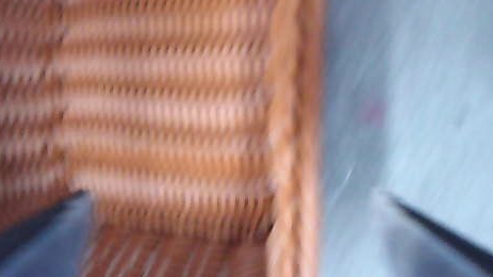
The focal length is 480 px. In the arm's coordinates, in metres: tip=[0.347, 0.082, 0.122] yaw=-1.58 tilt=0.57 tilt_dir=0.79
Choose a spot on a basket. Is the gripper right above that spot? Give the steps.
Basket: at (131, 42)
Going straight down, the gripper lands at: (306, 178)
Offset right in the picture: about -0.110 m
Offset up in the picture: about 0.065 m
Picture right, in the arm's axes = (cos(yaw), sin(yaw)) = (cos(-1.58), sin(-1.58)) = (-0.009, -1.000)
Picture up, in the arm's axes = (-sin(yaw), cos(yaw)) = (1.000, -0.009)
Move = offset right * picture right + offset up * picture up = -0.110 * (-0.009, -1.000) + 0.065 * (1.000, -0.009) = (0.066, 0.109) m
Target = tip + move = (0.347, 0.082) + (0.066, 0.109) = (0.413, 0.191) m
Distance to move = sqrt(0.066^2 + 0.109^2) = 0.127 m
Lined up (within 0.02 m)? 0.127 >= 0.02, so no
